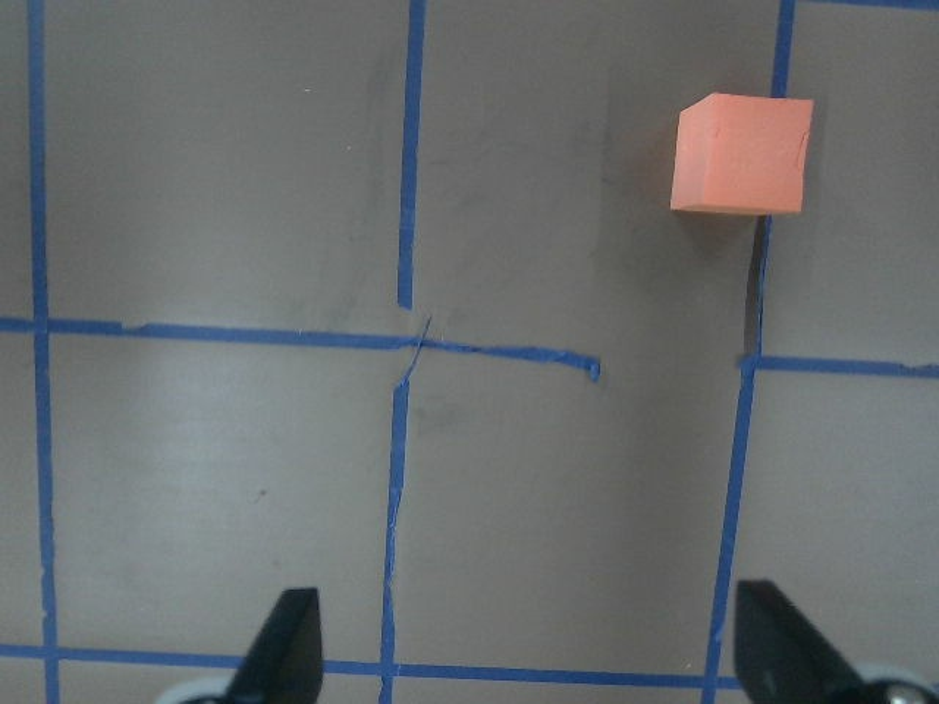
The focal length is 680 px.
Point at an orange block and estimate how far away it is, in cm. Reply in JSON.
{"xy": [741, 143], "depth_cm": 38.9}
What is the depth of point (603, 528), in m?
0.483
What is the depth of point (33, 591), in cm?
48.4
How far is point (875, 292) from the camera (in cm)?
46.0
